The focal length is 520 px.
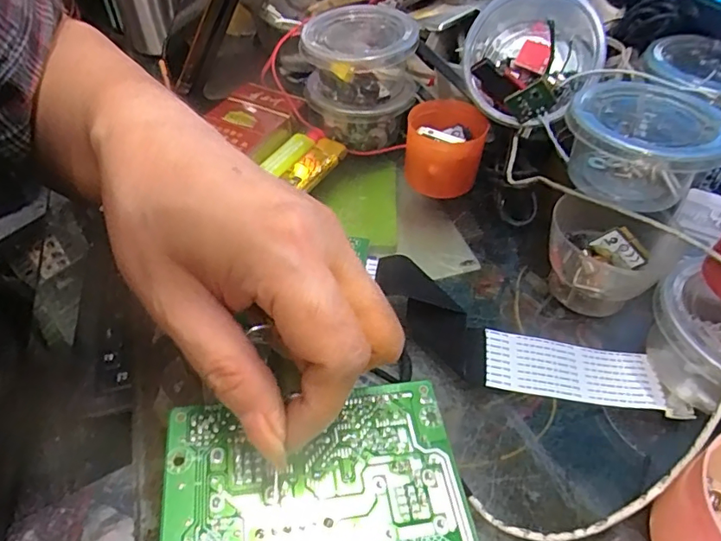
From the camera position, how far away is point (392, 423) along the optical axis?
8.67 inches

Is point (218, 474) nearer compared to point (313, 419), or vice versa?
point (313, 419)

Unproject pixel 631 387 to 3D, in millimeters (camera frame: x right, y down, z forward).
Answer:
(134, 58, 258)

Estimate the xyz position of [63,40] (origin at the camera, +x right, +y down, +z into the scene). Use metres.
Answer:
(-0.185, -0.144, 0.325)

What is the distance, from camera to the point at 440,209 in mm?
388

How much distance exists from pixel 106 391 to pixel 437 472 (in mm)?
269

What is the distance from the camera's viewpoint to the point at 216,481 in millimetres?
197

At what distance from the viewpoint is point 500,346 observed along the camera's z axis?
26.5 cm

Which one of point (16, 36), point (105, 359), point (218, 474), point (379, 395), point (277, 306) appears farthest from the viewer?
point (105, 359)

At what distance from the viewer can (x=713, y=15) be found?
32.1cm

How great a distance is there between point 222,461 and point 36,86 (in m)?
0.24

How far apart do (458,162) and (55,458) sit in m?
0.34

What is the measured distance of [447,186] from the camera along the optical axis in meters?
0.35

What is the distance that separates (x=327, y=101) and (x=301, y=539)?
0.29 meters

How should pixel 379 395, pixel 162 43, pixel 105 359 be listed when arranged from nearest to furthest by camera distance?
pixel 379 395 < pixel 105 359 < pixel 162 43

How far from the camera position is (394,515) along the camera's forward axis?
195mm

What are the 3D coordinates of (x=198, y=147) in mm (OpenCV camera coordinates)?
(-61, -46, 196)

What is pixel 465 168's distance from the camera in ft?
1.11

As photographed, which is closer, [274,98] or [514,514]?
[514,514]

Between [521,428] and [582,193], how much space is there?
0.13m

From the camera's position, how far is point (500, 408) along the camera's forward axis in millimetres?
250

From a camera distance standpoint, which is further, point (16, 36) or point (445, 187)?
point (445, 187)

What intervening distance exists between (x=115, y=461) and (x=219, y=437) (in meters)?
0.19
